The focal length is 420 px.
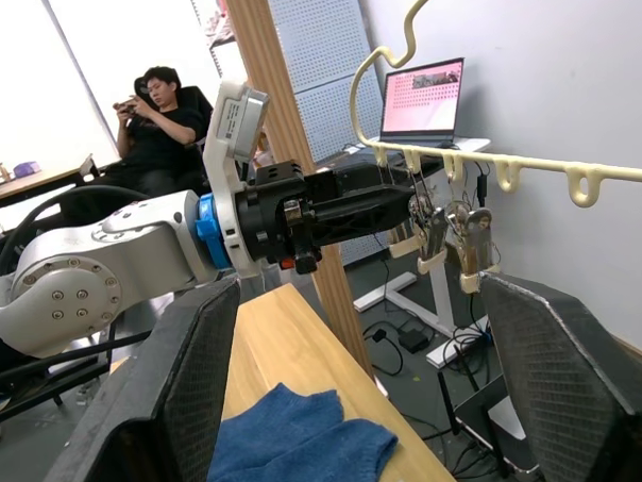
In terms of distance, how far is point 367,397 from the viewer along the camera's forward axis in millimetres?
479

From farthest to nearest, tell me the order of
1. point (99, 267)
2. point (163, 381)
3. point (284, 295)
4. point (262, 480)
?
point (284, 295)
point (262, 480)
point (99, 267)
point (163, 381)

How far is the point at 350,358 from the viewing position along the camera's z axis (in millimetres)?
557

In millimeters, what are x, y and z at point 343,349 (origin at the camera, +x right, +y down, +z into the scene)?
(32, 151, 578)

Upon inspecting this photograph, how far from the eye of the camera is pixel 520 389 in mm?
86

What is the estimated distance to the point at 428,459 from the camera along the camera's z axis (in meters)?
0.384

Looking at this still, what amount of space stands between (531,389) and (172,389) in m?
0.067

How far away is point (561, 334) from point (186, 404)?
6.4 cm

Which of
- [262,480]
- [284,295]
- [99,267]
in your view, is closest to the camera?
[99,267]

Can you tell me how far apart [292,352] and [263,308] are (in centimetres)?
15.3

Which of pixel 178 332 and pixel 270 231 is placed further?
pixel 270 231

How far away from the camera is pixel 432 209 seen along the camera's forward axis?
0.241m

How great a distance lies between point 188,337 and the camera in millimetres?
71

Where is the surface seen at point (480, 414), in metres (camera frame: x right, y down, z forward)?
(0.396, 0.429, 1.016)

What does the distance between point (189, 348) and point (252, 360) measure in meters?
0.574

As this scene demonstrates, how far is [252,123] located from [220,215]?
58mm

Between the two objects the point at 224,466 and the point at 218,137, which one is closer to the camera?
the point at 218,137

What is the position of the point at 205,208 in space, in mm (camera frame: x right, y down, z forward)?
(-72, -20, 264)

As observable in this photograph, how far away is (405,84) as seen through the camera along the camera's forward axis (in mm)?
1314

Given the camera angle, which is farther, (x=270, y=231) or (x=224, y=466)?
(x=224, y=466)

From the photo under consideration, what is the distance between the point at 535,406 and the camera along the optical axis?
79 mm

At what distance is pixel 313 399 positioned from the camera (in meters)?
0.487

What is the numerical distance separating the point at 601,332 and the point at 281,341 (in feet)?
1.965
